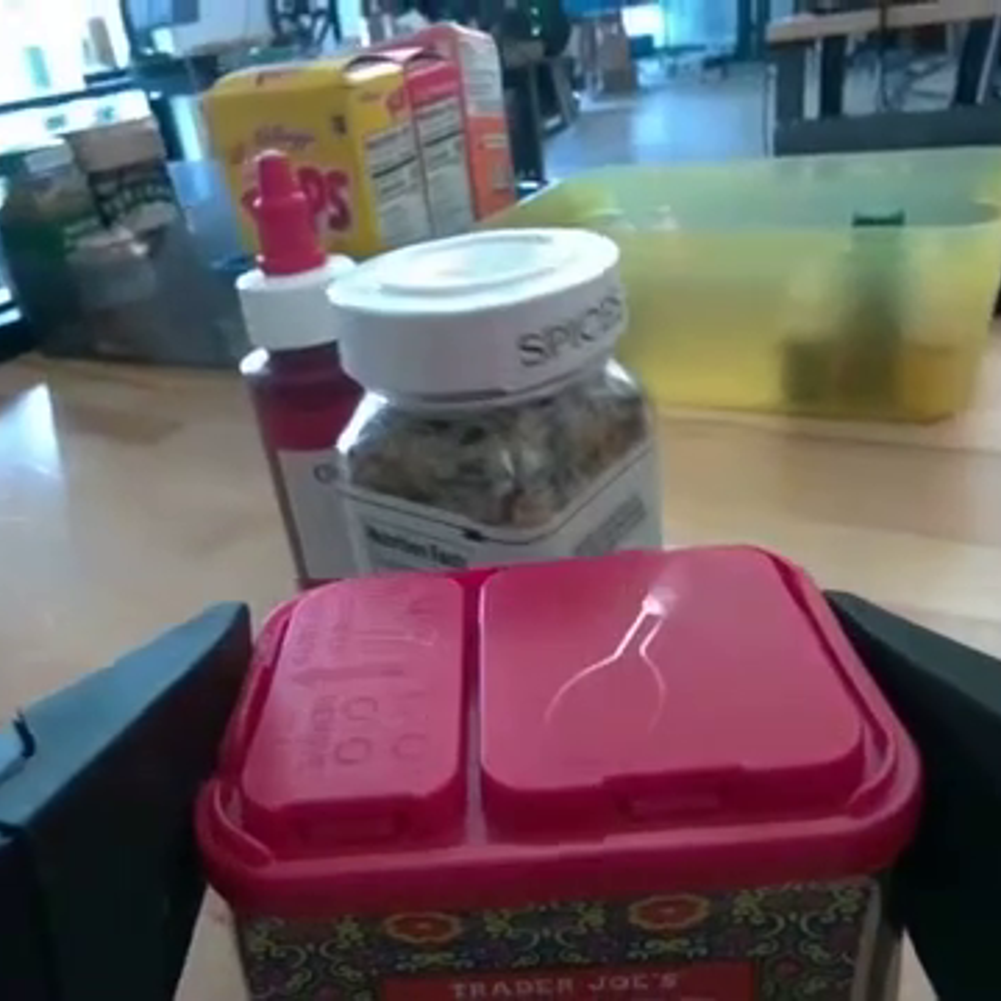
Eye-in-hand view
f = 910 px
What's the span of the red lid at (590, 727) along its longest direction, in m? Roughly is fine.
Around 0.06 metres.

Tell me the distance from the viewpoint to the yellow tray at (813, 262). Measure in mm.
Around 290 millimetres.

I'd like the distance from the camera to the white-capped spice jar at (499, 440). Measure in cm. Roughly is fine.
Around 13 centimetres.

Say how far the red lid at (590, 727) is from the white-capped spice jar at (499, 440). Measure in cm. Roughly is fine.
Around 6 centimetres.

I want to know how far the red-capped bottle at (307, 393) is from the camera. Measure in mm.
Around 205 millimetres.

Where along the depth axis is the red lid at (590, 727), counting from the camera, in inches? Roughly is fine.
Around 3 inches.

